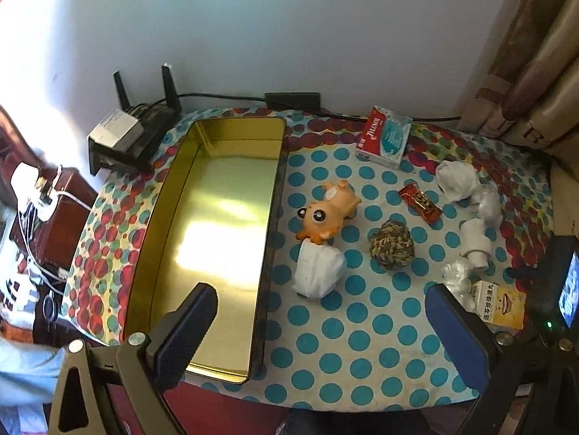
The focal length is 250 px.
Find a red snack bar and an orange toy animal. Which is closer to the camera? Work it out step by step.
Red snack bar: pixel (415, 198), depth ≈ 32.0 cm
Orange toy animal: pixel (323, 217), depth ≈ 27.1 cm
Comparison: 27.1 < 32.0
Closer to the camera: orange toy animal
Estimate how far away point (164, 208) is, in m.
0.287
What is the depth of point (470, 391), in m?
0.207
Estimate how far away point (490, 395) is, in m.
0.043
